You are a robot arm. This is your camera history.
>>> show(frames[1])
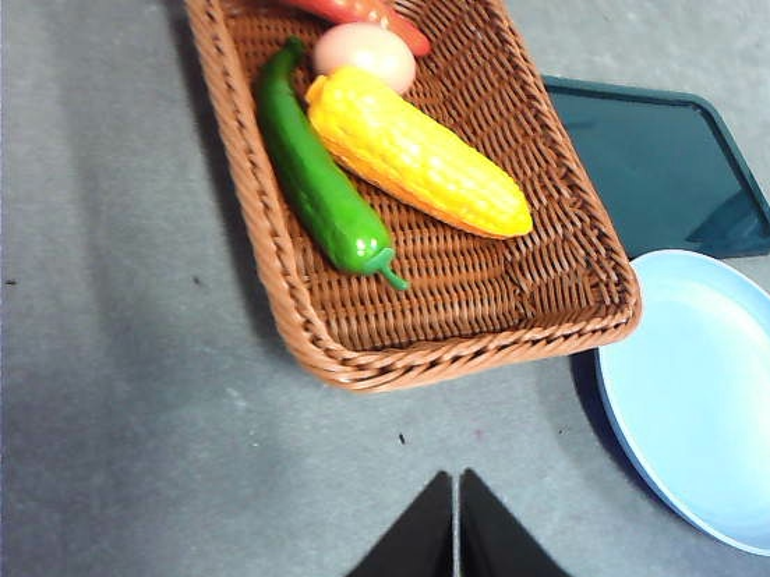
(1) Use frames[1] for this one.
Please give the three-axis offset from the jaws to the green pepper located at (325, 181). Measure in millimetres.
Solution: 65 millimeters to the left, then 33 millimeters up, then 210 millimeters forward.
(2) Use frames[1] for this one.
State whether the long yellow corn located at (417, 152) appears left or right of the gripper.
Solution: Left.
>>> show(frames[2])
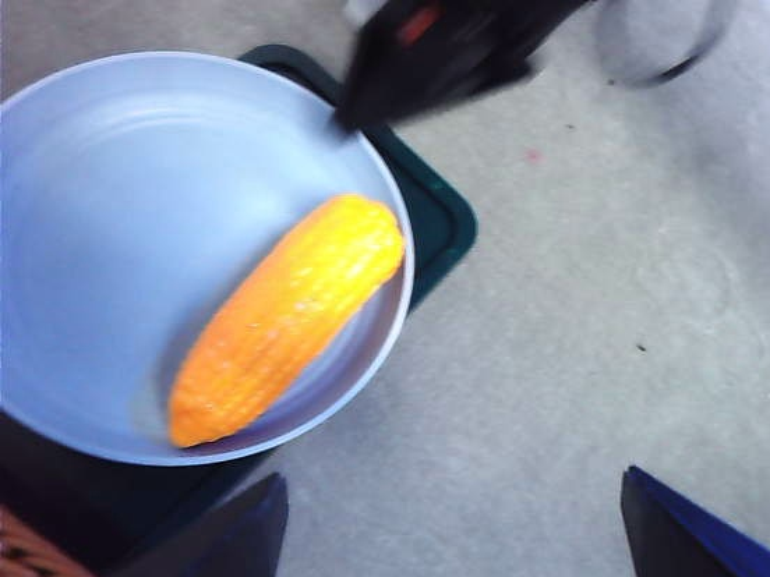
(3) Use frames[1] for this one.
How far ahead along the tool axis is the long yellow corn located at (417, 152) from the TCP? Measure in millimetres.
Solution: 236 millimeters.
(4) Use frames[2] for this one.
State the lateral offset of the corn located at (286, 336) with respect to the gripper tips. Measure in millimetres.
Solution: 73 millimeters to the left.
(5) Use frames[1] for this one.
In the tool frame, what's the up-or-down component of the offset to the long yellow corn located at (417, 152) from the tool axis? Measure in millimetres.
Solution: 45 millimeters up.
